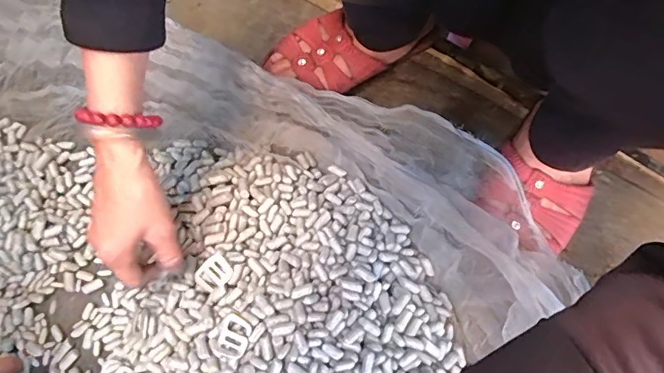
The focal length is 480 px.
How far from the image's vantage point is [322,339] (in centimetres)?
39.6

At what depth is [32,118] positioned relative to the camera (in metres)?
0.54

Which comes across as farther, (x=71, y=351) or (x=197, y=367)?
(x=71, y=351)

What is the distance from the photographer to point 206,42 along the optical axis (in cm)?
52.9

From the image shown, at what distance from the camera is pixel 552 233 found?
1.502ft

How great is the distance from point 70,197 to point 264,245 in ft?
0.73

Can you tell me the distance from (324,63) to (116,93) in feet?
0.78

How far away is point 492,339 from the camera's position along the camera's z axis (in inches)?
17.67

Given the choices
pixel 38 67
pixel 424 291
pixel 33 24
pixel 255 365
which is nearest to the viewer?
pixel 255 365

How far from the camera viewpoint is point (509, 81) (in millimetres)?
562

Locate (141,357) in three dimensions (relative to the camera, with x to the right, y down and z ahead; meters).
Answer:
(-0.173, 0.155, 0.435)

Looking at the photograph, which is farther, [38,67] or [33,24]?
[33,24]

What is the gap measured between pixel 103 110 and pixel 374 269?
26.3 cm

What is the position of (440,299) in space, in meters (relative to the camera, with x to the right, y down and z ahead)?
(0.104, 0.108, 0.458)

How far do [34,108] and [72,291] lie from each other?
218 mm

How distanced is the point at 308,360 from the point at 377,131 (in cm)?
22.3

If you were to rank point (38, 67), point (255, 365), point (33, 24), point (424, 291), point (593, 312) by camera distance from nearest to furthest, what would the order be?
point (593, 312) → point (255, 365) → point (424, 291) → point (38, 67) → point (33, 24)

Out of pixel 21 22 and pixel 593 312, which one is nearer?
pixel 593 312

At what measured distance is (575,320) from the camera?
0.881 ft

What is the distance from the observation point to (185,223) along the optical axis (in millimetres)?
474

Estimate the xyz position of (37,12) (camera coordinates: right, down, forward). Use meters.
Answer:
(-0.355, -0.211, 0.579)

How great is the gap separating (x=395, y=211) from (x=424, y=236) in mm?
38

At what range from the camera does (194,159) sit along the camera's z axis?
0.51m
